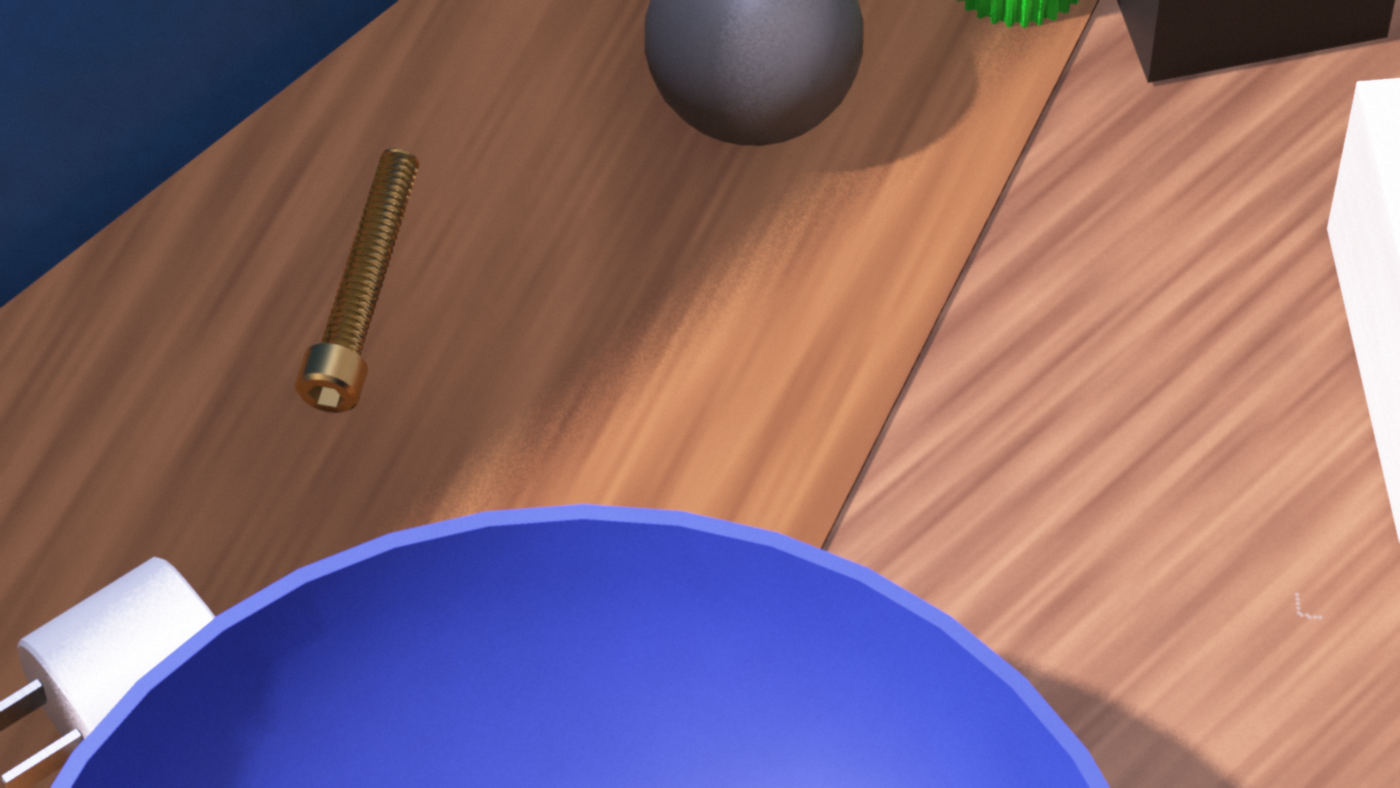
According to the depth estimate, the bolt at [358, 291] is 79.7 centimetres from the camera.
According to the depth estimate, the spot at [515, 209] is 82.0 centimetres from the camera.
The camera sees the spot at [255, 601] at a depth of 71.1 centimetres.
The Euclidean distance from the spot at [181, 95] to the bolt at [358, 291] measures 5.3 centimetres.
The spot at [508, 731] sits 73.4 centimetres from the camera.
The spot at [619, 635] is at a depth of 73.1 centimetres.
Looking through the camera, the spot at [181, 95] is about 81.0 centimetres away.
